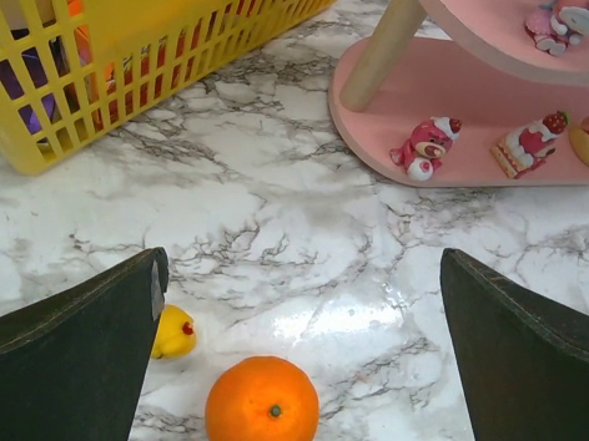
Prompt: Would moving the red toy at (432, 138) rightward in the camera view bring it horizontally closer to the small yellow duck toy at (176, 338)?
Response: no

Prompt: If the red toy at (432, 138) slid steadily rightward across the picture while the orange ball stayed put, would their side-to-side gap shrink at first?
Response: no

Prompt: If you push the small yellow duck toy at (176, 338) toward the centre of the photo, on which side of it are you, right or left?
Response: left

